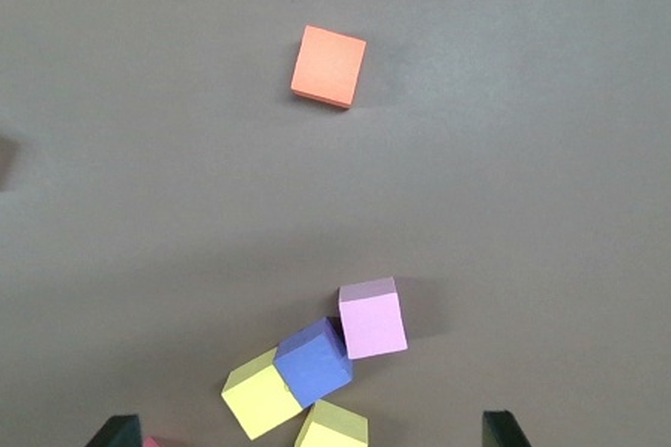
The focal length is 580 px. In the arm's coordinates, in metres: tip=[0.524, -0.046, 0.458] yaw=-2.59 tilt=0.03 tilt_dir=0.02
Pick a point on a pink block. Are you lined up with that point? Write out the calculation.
Pink block: pixel (369, 307)
Where the gripper would land: (348, 223)
Offset right in the image ~ 0.021 m
Offset up in the image ~ -0.078 m
Image right, in the arm's axes = (cos(yaw), sin(yaw)) = (cos(-2.59), sin(-2.59)) = (-0.852, -0.524)
Image up, in the arm's axes = (-sin(yaw), cos(yaw)) = (0.524, -0.852)
Move = offset right * image right + offset up * image up = 0.021 * (-0.852, -0.524) + (-0.078) * (0.524, -0.852) = (-0.059, 0.055) m
Target = tip + move = (0.524, -0.046) + (-0.059, 0.055) = (0.465, 0.009) m
Length of the move = sqrt((-0.059)**2 + 0.055**2) = 0.081 m
Lined up (within 0.02 m)? 0.081 >= 0.02, so no
